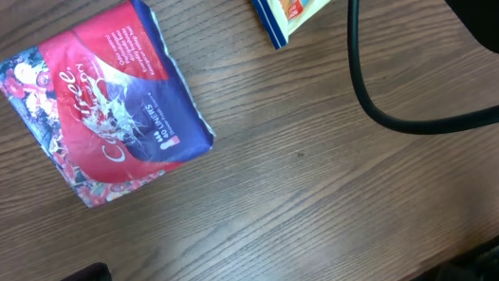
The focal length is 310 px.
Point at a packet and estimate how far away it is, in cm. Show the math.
Location: (94, 88)
Endpoints: (66, 31), (142, 184)
Size in pixels = sqrt((142 - 66)^2 + (184 - 31)^2) = 171 px
Actual size ≈ 12.6 cm
Depth = focal length * actual size / size in pixels = 310 * 12.6 / 171 = 22.8 cm
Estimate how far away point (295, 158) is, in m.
0.351
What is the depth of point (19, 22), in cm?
25.6
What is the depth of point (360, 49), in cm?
33.8
